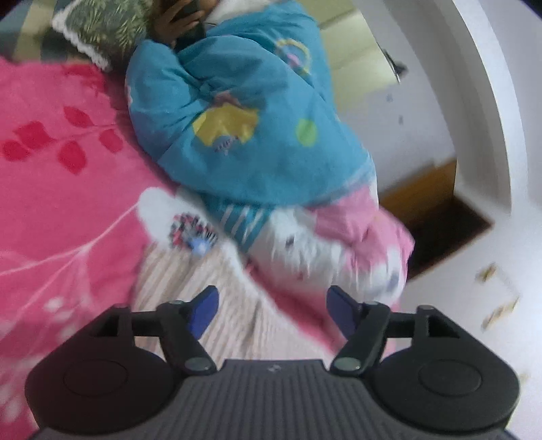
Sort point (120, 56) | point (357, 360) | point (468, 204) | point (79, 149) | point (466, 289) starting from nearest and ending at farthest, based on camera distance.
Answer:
point (357, 360)
point (79, 149)
point (120, 56)
point (466, 289)
point (468, 204)

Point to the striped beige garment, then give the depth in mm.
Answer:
(236, 313), 334 mm

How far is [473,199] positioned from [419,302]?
1441 millimetres

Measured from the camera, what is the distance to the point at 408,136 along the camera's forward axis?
219.2cm

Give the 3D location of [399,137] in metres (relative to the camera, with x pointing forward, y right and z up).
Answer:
(2.208, 1.266, 0.971)

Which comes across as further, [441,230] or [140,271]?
[441,230]

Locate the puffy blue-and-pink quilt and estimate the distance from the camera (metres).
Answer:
[251,135], 0.354 metres

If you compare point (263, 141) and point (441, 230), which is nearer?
point (263, 141)

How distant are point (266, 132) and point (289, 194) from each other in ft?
0.444

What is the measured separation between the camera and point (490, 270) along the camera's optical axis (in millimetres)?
1659

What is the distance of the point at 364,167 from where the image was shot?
55.1 centimetres

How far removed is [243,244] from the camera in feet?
1.535

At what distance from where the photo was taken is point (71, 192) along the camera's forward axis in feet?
0.697

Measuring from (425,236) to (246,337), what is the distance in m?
2.785

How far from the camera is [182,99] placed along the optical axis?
1.105 feet

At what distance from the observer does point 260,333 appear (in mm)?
356

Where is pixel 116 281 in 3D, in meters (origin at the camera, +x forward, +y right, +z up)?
(0.226, -0.161, -0.048)

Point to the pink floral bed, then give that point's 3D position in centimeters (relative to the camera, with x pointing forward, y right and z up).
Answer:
(61, 210), at (19.3, -21.4, 2.5)

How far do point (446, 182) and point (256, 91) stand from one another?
9.029 ft

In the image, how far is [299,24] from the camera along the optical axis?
42.6cm
